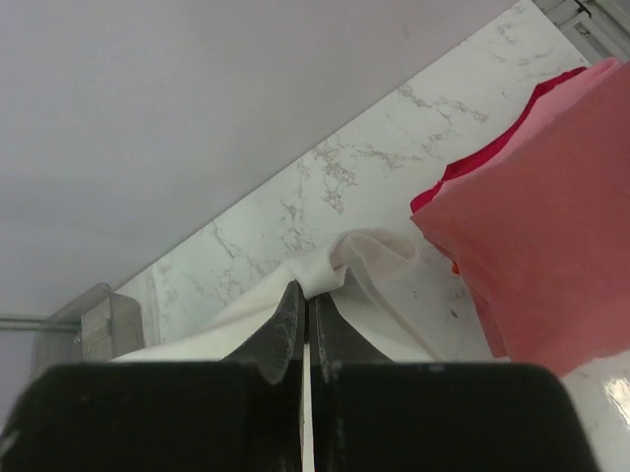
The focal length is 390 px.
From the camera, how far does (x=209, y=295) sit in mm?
718

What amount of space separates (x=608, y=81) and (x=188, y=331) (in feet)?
2.330

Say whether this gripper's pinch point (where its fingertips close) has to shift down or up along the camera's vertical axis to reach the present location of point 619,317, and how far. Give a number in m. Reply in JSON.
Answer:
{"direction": "down", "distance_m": 0.047}

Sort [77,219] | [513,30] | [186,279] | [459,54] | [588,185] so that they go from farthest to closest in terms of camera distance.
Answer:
[186,279]
[77,219]
[459,54]
[513,30]
[588,185]

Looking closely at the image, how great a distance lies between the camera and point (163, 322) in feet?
2.533

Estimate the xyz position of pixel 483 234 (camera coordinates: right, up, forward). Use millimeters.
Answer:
(173, 2, 388)

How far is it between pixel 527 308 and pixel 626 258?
0.089 m

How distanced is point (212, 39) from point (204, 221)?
38.9 cm

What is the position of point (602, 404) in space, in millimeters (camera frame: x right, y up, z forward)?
(291, -169, 382)

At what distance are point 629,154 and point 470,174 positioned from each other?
13.5cm

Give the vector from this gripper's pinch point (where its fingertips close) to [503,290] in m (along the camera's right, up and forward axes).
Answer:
(0.185, -0.031, 0.219)

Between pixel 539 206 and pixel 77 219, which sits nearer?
pixel 539 206

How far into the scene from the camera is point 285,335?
0.301 ft

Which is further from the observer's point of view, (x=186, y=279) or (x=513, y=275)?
(x=186, y=279)

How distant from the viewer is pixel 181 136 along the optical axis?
554mm

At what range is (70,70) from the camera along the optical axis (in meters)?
0.420

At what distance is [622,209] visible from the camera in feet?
1.082

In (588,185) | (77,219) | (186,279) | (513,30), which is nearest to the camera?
(588,185)

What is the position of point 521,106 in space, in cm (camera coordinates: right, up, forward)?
(26.8, 16.8, 49.2)

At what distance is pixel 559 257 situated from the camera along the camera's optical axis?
0.349m

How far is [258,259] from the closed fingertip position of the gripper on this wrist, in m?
0.533

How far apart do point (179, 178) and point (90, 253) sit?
268mm

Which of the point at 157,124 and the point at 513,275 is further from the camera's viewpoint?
the point at 157,124

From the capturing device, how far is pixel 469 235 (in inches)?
15.61

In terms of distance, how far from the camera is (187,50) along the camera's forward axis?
443 millimetres

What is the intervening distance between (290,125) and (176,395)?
0.603m

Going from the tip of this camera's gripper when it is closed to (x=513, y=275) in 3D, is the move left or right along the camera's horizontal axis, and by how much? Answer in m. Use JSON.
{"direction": "right", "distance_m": 0.194}
